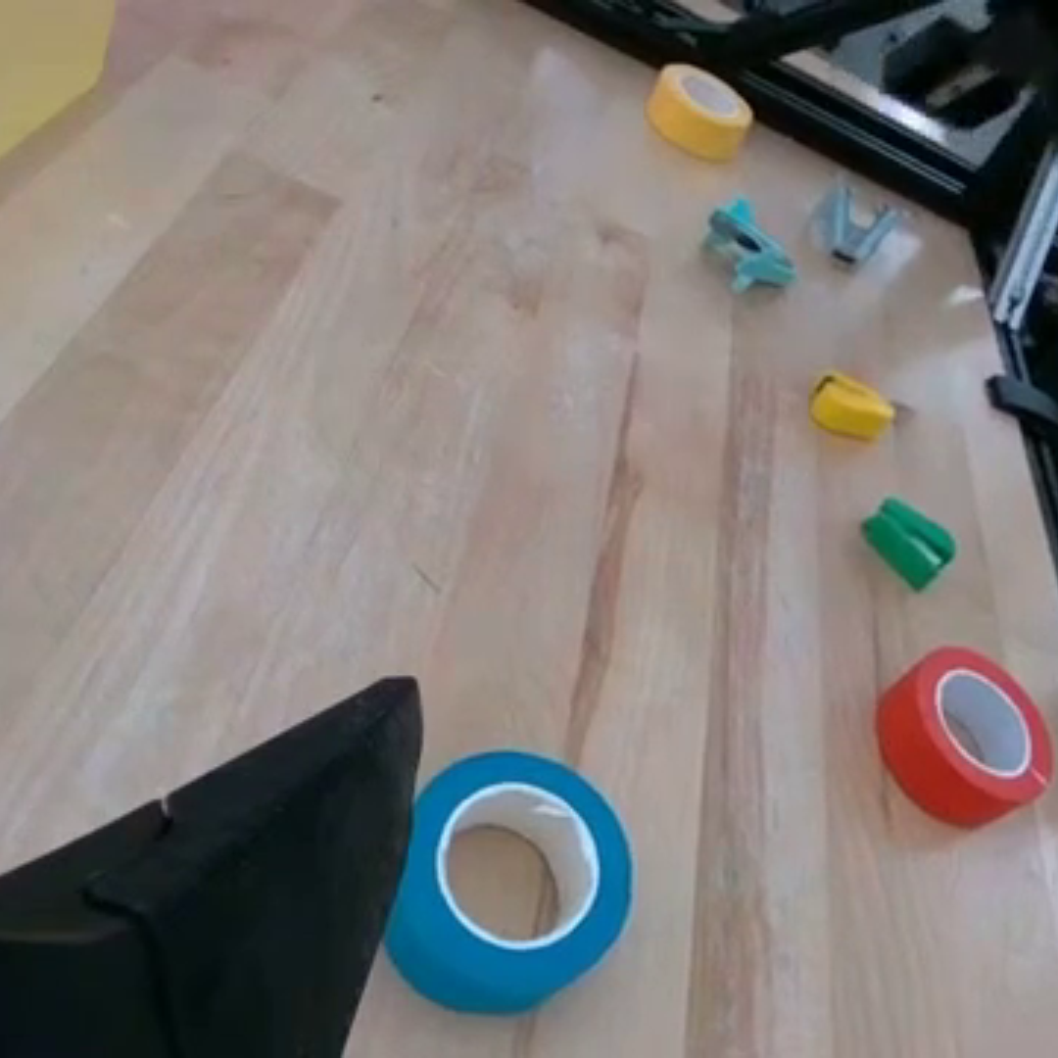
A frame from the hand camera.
The distance from the camera to the blue tape roll at 477,971 is 9 inches.
The yellow tape roll at 697,113 measures 2 inches across.
The blue clip at 765,265 lies at a distance from the blue tape roll at 477,971 of about 15 inches.
